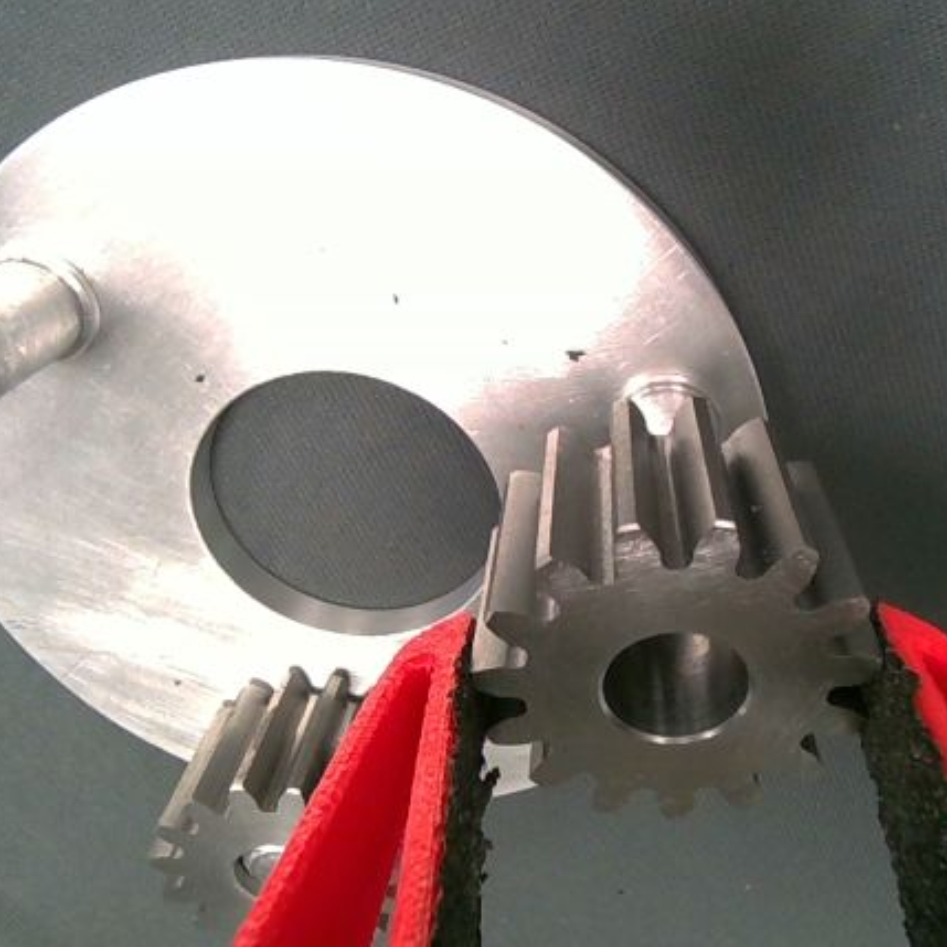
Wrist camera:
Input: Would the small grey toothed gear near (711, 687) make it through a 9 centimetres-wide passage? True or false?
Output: true
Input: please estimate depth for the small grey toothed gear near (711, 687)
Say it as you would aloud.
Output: nine centimetres
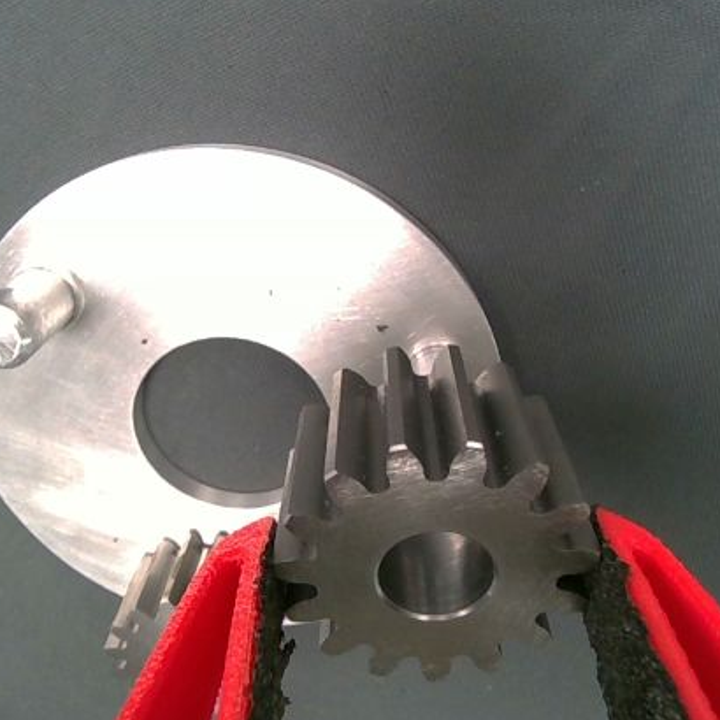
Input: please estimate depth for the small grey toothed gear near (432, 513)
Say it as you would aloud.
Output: eight centimetres
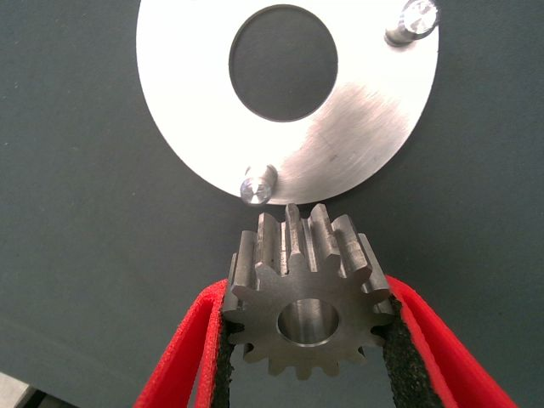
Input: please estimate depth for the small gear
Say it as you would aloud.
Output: seven centimetres
